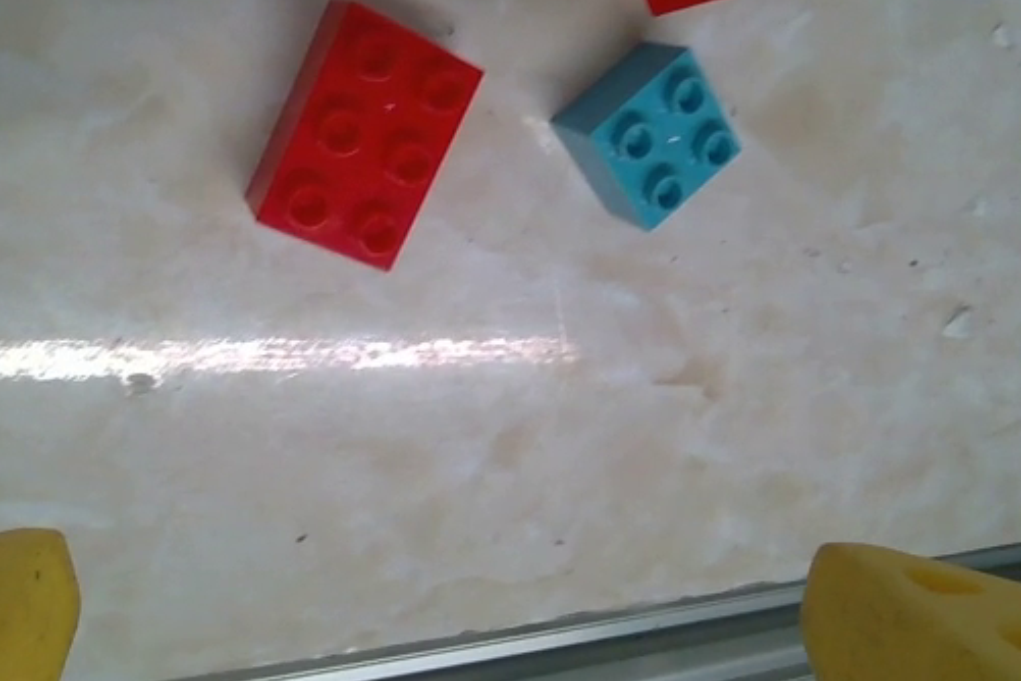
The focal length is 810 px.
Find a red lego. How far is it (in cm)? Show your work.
Location: (363, 131)
Endpoints: (316, 245), (409, 29)
Size in the image = √((409 - 316)² + (245 - 29)²) = 235 px
Physical size ≈ 4.7 cm
Distance from the camera = focal length × physical size / size in the image = 810 × 4.7 / 235 = 16.2 cm
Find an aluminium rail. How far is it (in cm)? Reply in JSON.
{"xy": [510, 675], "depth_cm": 26.7}
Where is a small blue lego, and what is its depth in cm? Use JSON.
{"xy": [649, 135], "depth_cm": 18.2}
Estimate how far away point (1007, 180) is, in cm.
26.1
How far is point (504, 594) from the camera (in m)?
0.247
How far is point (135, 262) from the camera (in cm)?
17.5
